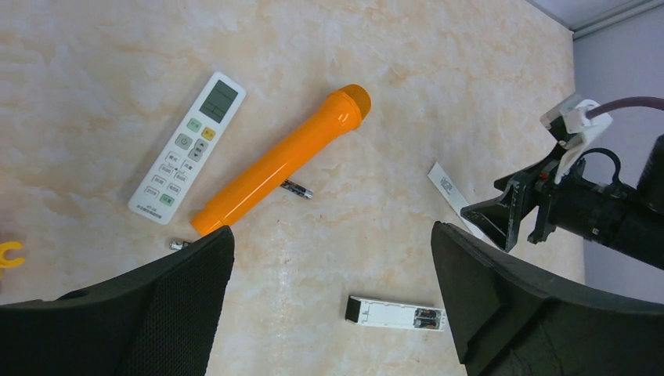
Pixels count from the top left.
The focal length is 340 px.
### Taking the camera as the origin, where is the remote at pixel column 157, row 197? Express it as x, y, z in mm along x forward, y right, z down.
(285, -152, 8)

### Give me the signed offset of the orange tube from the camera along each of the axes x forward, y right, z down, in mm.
(364, 5, -80)

